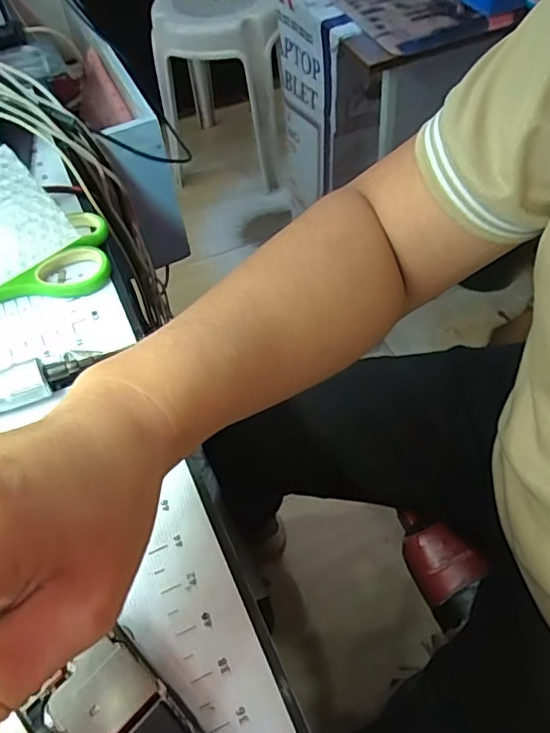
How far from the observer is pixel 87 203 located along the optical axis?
1.374 feet

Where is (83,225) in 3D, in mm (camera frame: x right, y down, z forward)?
(-136, -100, 395)

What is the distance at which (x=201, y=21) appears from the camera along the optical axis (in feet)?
4.22

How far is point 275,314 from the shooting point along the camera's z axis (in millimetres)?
263

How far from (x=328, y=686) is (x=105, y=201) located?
0.77 metres

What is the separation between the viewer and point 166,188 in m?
0.56

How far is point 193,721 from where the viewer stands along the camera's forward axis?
22.1 centimetres

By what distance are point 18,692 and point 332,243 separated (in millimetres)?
231

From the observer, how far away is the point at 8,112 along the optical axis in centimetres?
42.6

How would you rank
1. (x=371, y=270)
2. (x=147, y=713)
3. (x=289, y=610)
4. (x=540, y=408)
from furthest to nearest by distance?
1. (x=289, y=610)
2. (x=540, y=408)
3. (x=371, y=270)
4. (x=147, y=713)

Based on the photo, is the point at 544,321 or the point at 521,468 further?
the point at 521,468

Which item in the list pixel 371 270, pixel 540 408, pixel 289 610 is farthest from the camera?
pixel 289 610

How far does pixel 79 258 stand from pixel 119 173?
0.597ft

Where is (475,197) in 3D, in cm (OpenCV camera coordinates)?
(9.9, -8.3, 27.6)

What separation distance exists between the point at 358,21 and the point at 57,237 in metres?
0.57

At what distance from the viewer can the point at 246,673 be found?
9.31 inches

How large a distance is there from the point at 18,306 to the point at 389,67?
1.786ft

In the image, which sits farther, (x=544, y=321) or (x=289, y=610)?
(x=289, y=610)

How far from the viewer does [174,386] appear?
0.697ft

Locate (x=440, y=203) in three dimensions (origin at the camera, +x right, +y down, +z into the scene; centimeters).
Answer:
(8.5, -8.5, 28.8)

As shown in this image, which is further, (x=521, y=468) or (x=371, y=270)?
(x=521, y=468)

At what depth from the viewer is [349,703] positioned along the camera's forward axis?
0.84 metres

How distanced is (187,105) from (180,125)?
0.245 feet
